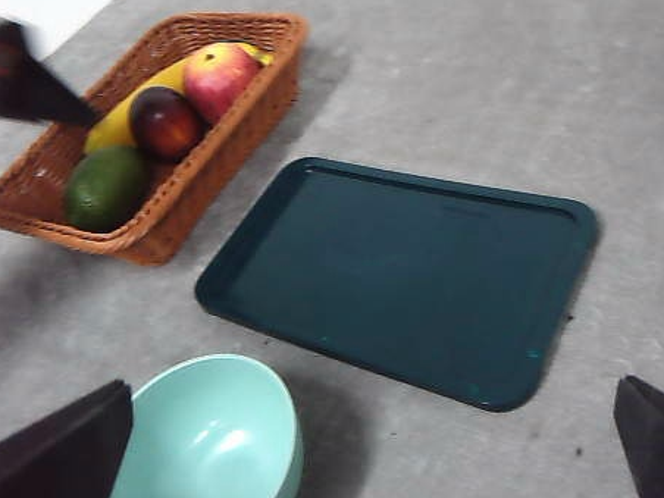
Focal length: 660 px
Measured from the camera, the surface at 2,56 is 41.6 centimeters away.
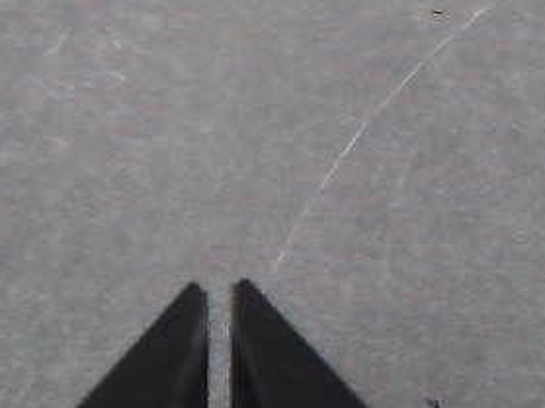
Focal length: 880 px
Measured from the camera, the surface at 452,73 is 41.2 centimeters away.
